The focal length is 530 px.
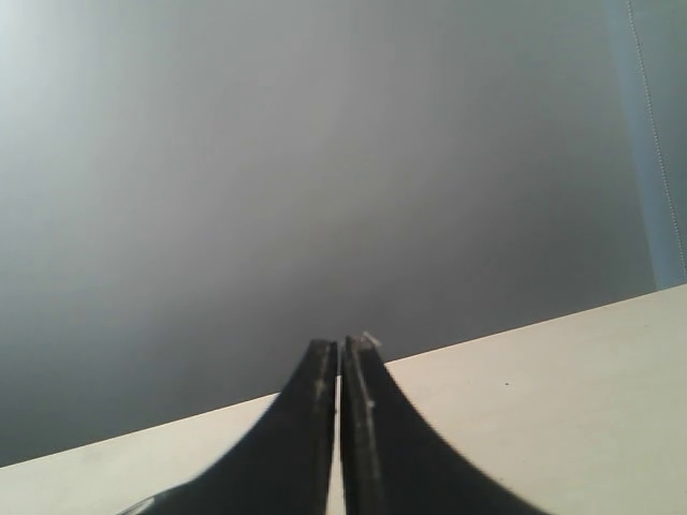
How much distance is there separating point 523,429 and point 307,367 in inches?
17.86

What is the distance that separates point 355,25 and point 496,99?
0.25 meters

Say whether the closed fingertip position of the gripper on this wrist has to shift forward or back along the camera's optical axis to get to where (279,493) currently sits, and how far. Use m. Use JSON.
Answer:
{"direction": "back", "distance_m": 0.058}

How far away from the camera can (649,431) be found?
438 millimetres

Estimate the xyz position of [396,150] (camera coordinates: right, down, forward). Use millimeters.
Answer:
(87, -138, 842)

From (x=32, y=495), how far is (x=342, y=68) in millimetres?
710

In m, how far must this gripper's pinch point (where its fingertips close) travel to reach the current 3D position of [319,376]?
0.02

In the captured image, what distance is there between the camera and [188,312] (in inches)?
36.14

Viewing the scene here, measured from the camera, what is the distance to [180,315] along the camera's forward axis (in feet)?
3.02

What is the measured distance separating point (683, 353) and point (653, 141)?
425 mm

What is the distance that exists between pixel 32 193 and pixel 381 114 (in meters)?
0.59

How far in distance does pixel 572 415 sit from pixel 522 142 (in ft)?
1.54

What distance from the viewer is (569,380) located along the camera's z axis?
54.3 cm

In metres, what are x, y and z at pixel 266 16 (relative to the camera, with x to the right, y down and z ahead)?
(-0.118, -0.345, 0.831)

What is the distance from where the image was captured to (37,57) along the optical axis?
0.85 metres

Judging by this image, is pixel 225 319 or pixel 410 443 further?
pixel 225 319

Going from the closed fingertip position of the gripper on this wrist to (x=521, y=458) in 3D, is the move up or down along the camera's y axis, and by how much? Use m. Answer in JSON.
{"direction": "down", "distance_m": 0.157}

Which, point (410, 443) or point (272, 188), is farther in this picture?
point (272, 188)

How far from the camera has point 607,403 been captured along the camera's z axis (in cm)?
49.0

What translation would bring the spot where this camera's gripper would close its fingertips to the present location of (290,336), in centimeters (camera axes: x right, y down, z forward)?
(-8.9, 13.9, 79.0)

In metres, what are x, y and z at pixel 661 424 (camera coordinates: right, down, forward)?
(0.265, 0.155, 0.442)

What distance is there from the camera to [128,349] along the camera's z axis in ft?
3.07

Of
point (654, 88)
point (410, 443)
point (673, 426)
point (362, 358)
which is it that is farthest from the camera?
point (654, 88)

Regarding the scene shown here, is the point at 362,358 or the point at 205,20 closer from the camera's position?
the point at 362,358

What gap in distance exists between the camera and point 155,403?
95.9 centimetres

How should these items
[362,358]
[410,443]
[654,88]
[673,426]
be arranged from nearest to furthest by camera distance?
[410,443] → [362,358] → [673,426] → [654,88]

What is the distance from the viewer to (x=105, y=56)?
2.809 ft
